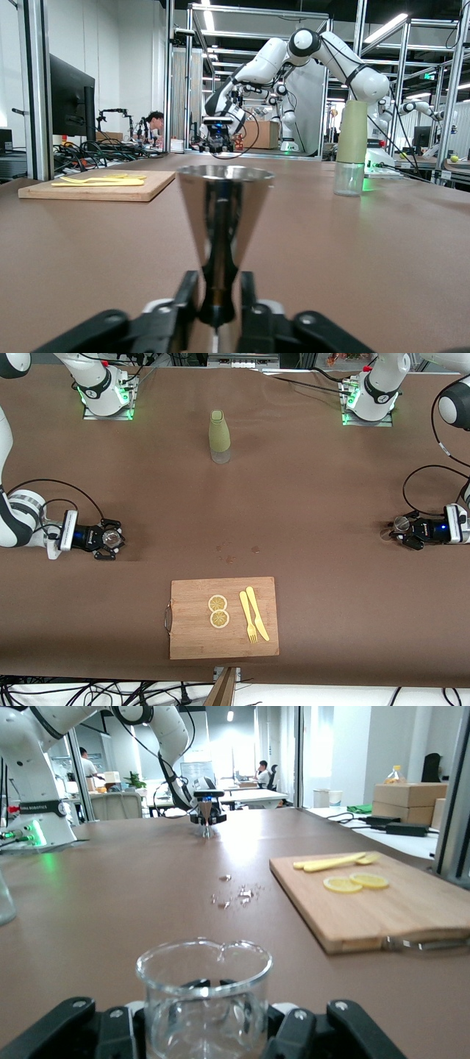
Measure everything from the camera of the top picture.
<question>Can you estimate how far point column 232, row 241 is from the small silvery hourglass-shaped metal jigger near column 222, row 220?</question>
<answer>1.1 cm</answer>
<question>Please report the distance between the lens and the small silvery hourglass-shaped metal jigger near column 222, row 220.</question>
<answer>12.2 cm</answer>
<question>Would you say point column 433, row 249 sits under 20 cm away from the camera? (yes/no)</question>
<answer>no</answer>
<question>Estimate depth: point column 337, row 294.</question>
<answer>24.7 cm</answer>
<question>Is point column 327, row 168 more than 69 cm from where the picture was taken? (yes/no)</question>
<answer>yes</answer>
